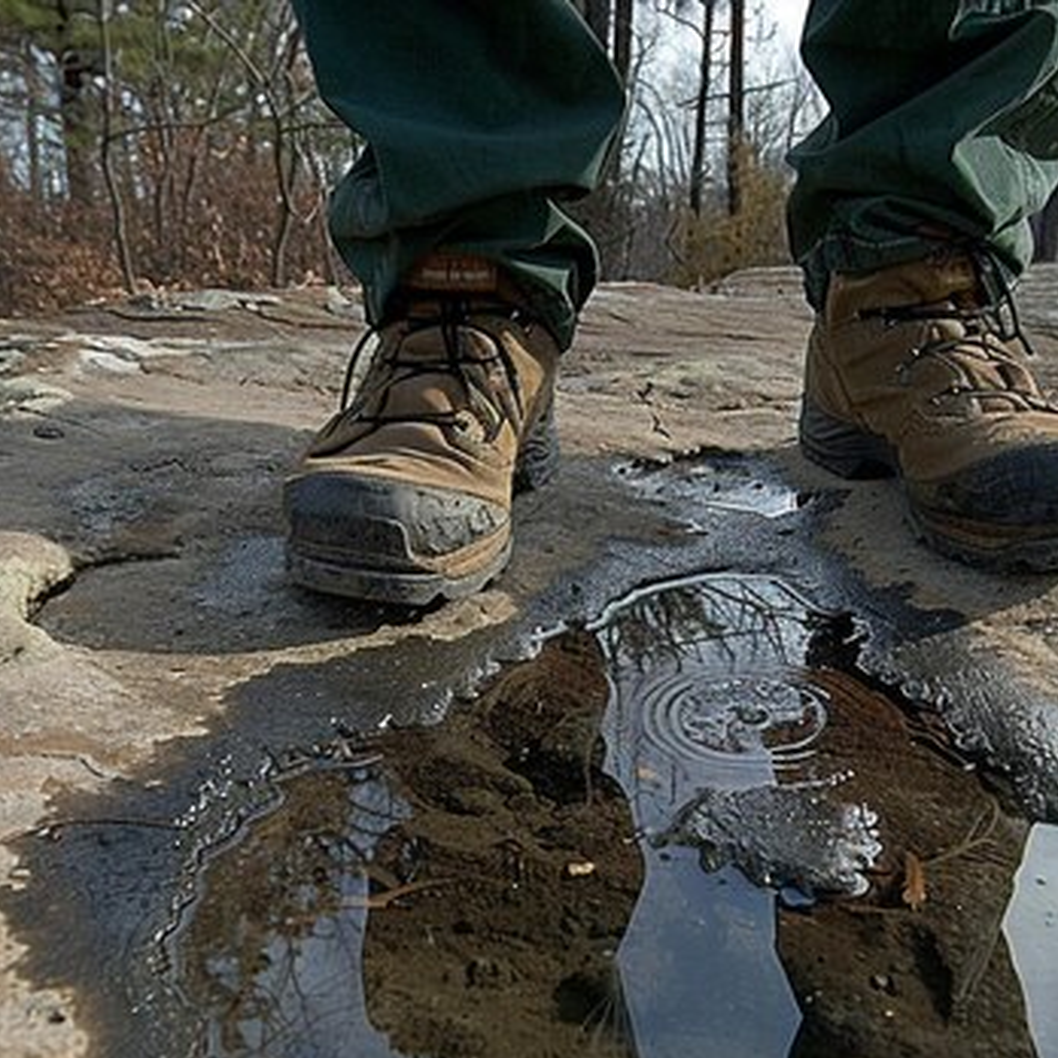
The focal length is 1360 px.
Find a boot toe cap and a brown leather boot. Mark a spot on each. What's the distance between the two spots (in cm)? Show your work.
Boot toe cap: pixel (387, 518), depth ≈ 59.9 cm
Brown leather boot: pixel (427, 451), depth ≈ 65.6 cm
Offset across the image ≈ 3.8 cm
Depth offset = 65.6 - 59.9 = 5.7 cm
Distance = sqrt(offset across the image^2 + depth offset^2) = sqrt(3.8^2 + 5.7^2) = 6.9 cm
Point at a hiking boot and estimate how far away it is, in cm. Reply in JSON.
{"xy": [962, 424], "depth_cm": 69.1}
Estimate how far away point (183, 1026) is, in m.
0.365
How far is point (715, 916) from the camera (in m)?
0.418
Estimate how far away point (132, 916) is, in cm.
40.4
